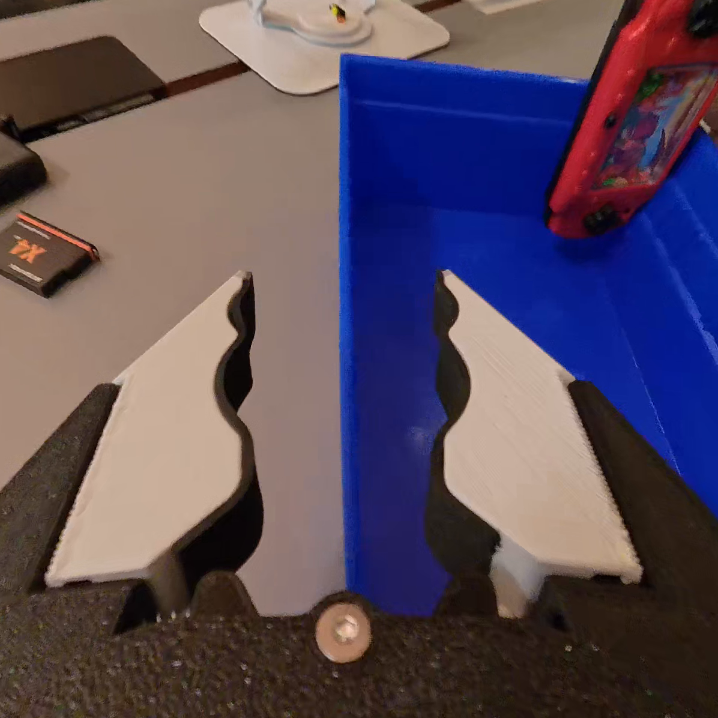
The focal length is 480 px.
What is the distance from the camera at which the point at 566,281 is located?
334 millimetres

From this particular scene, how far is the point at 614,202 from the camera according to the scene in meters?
0.283

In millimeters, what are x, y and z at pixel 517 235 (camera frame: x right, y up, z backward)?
(117, 95, -353)

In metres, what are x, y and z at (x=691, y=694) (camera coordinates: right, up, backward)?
(0.035, -0.034, -0.054)

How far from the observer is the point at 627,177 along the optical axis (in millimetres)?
269

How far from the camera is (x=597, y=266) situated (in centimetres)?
34.6

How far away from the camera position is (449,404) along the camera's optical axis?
11.0 centimetres

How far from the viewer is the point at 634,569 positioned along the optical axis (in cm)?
6.5

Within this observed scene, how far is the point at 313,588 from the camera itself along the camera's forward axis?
225 millimetres

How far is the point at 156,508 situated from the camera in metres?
0.070

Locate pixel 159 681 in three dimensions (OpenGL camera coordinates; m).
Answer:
(-0.020, -0.031, -0.050)

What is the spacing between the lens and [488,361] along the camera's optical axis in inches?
3.89
